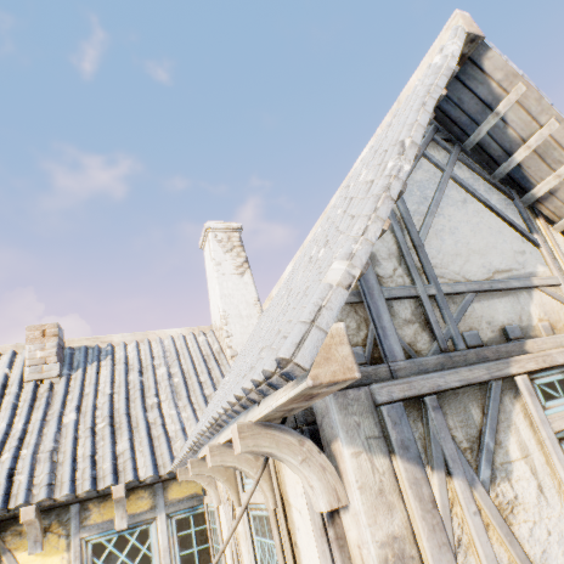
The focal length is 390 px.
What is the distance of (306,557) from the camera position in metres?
2.44

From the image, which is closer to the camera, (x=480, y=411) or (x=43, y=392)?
(x=480, y=411)

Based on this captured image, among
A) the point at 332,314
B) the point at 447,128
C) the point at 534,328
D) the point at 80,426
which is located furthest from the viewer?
the point at 80,426

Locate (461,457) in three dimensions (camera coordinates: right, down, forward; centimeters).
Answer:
(111, 109, 231)

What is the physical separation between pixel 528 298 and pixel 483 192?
1220 mm

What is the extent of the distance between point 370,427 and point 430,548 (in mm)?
685

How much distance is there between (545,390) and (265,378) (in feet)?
7.76

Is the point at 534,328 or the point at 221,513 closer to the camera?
the point at 534,328

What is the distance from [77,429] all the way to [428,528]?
5641 millimetres

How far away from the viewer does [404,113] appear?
3.38m

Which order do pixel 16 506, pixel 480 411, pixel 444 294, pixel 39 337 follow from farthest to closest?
pixel 39 337
pixel 16 506
pixel 444 294
pixel 480 411

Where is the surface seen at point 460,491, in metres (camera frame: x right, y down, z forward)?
(1.05, 1.24, 2.19)

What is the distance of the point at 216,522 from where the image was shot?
16.1ft

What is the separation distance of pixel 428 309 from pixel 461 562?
1.63 metres

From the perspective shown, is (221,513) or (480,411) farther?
(221,513)

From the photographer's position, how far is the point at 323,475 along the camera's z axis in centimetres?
210

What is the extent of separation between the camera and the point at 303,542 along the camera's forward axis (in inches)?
97.8

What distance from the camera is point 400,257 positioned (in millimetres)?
3177

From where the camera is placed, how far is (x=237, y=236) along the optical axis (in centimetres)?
971

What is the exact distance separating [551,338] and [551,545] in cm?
164

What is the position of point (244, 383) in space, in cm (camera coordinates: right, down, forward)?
(-19, 53, 198)

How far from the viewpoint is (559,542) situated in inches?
89.7

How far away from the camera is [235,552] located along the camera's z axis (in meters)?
4.11
